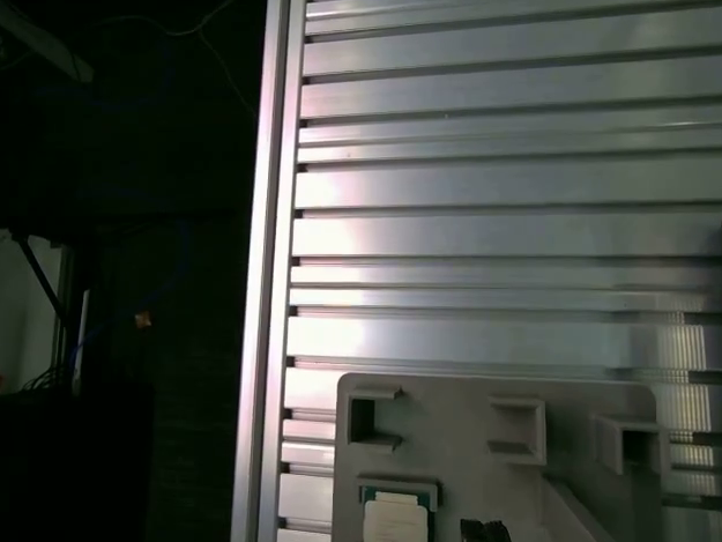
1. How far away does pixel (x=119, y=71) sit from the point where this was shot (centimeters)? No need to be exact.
131 cm
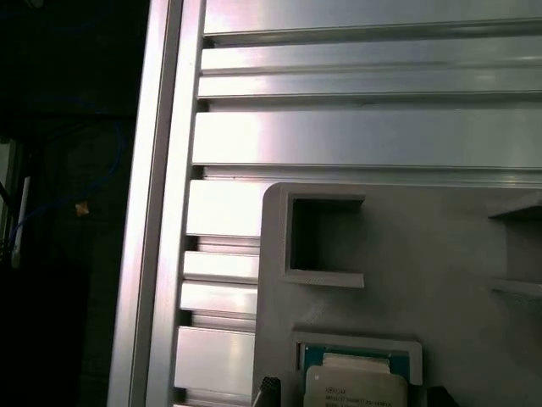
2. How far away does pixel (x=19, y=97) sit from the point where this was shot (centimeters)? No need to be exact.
107 cm
